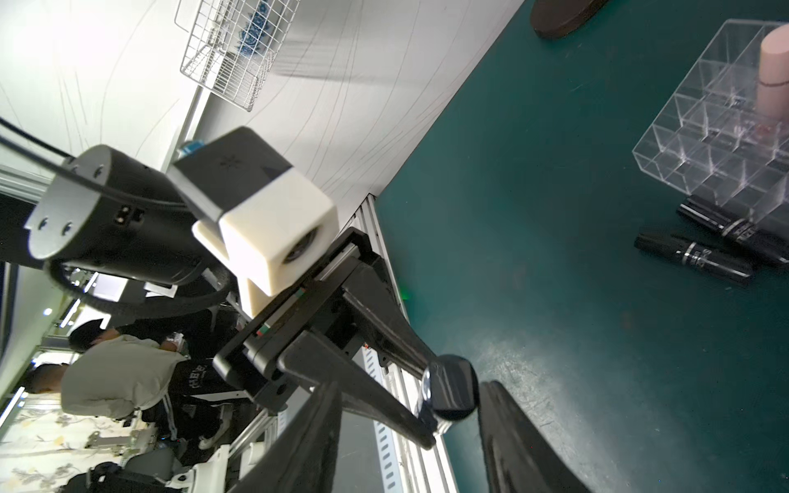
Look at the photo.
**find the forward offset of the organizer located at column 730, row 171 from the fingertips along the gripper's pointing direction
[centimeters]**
18.7

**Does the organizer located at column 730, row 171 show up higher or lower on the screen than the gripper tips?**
higher

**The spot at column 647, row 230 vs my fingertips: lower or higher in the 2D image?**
higher

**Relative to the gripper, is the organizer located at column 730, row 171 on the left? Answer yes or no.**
no

